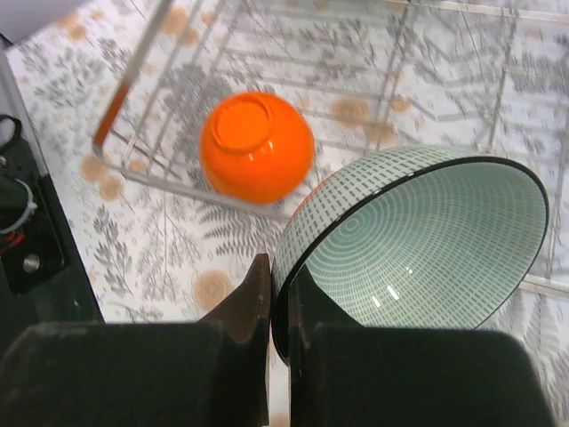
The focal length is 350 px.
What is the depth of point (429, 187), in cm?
15.3
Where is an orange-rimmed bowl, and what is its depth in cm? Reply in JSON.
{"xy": [255, 141], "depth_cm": 29.6}
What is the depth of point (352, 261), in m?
0.174
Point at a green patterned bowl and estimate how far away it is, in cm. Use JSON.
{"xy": [418, 236], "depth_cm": 17.2}
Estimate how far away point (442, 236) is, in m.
0.168
